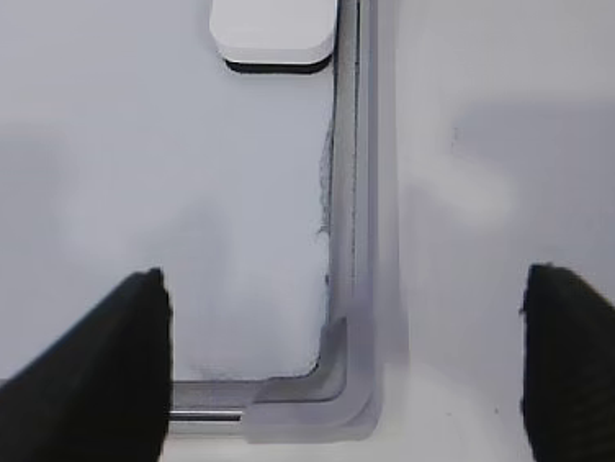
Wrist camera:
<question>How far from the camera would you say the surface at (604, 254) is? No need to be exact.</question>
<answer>about 341 millimeters</answer>
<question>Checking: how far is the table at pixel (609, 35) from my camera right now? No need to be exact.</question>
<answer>about 404 millimeters</answer>
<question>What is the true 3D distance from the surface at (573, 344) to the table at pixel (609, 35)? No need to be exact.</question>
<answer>about 349 millimeters</answer>
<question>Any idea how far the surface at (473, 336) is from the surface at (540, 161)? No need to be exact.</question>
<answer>about 94 millimeters</answer>
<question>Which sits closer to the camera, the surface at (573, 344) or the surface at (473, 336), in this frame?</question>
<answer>the surface at (573, 344)</answer>
